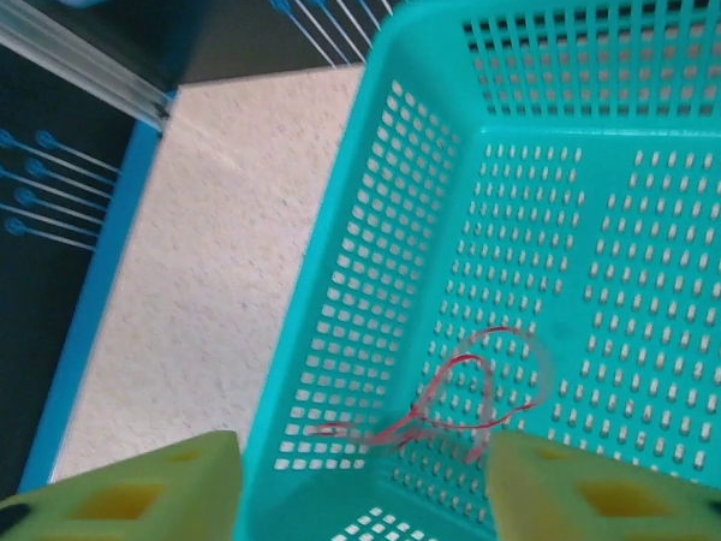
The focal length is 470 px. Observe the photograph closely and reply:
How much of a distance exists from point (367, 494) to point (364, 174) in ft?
0.682

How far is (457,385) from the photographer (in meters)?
0.318

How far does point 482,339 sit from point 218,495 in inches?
10.41

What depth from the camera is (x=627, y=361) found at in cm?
27.2

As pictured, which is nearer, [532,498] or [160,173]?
[532,498]

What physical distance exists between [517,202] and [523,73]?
3.27 inches

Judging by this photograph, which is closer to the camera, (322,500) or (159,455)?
(159,455)

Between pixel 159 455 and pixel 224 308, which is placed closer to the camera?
pixel 159 455

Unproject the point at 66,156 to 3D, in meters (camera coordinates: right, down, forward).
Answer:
(-0.368, -0.142, 0.583)

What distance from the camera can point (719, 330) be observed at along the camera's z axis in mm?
254

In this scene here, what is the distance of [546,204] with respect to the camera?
12.54 inches

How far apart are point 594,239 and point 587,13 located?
129mm

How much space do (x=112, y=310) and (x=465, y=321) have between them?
435mm

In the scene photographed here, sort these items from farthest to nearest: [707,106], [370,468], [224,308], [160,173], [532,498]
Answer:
1. [160,173]
2. [224,308]
3. [370,468]
4. [707,106]
5. [532,498]

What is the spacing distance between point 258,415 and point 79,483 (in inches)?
8.30

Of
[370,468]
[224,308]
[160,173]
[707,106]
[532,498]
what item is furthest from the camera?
[160,173]

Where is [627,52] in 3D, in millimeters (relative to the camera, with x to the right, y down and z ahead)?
(147, -120, 259)

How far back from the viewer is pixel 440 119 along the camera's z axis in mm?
329

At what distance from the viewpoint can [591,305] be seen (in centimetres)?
28.9

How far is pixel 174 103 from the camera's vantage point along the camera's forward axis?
23.37 inches

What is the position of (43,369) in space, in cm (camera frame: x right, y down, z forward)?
(-40.7, 12.7, 59.3)

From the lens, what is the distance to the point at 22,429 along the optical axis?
0.581 metres

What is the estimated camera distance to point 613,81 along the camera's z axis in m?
0.279
